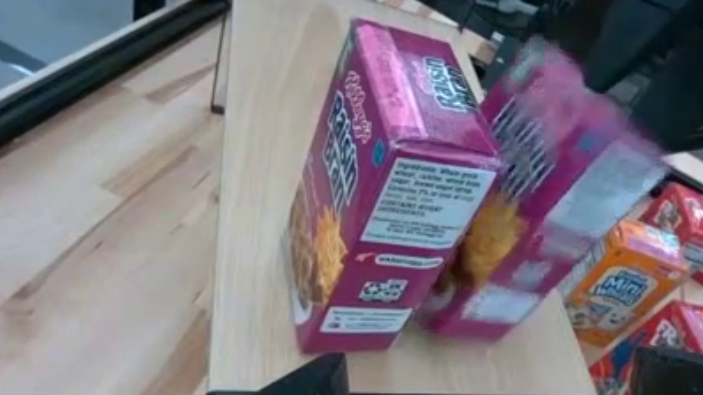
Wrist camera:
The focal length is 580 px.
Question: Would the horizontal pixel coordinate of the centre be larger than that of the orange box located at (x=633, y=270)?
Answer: No

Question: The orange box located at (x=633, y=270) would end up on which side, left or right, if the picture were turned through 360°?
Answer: Right

